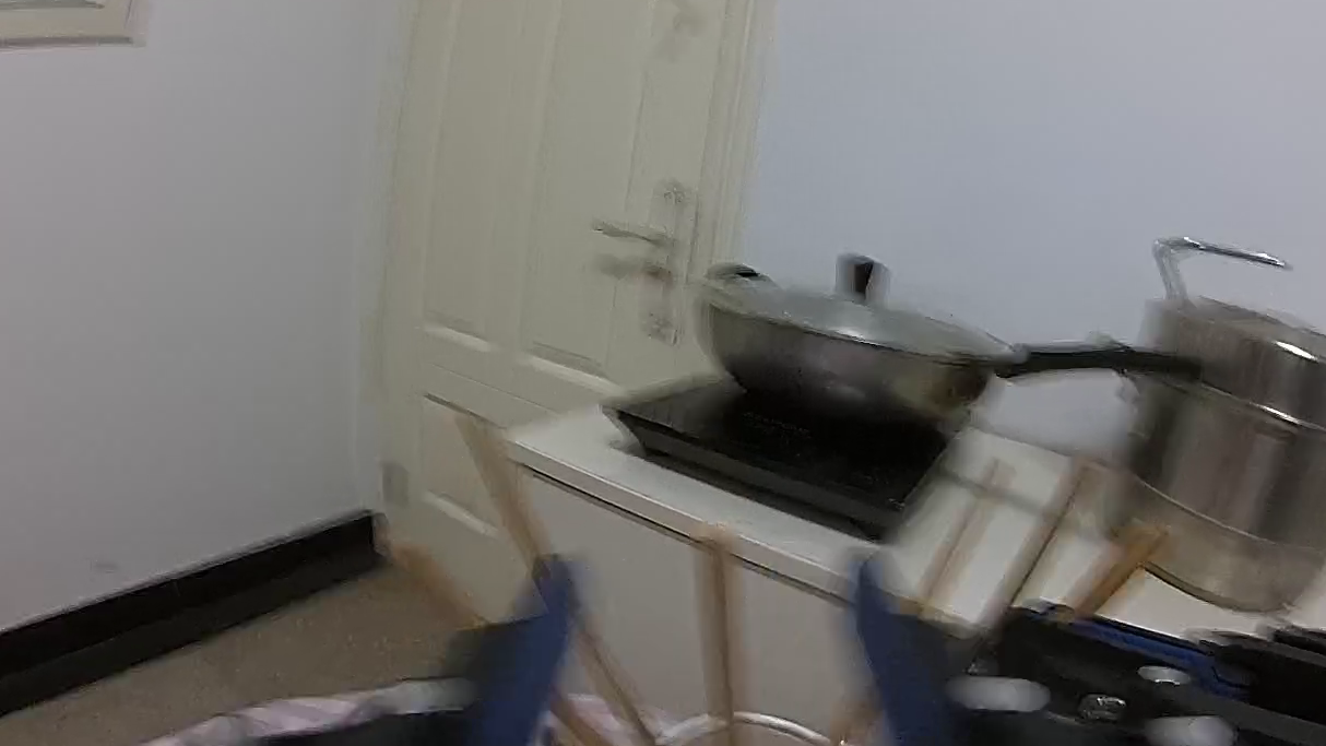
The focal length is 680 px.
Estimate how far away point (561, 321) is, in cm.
120.6
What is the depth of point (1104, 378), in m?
0.773
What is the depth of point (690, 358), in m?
1.075
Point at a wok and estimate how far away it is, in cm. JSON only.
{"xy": [838, 356], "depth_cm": 55.0}
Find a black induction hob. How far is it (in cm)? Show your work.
Pixel: (856, 478)
Edge pixels: (620, 420), (921, 487)
Span in the image = √((921 − 620)² + (487 − 420)²) = 308 px
Real span ≈ 26.2 cm
Distance = focal length × real span / span in the image = 680 × 26.2 / 308 = 57.8 cm
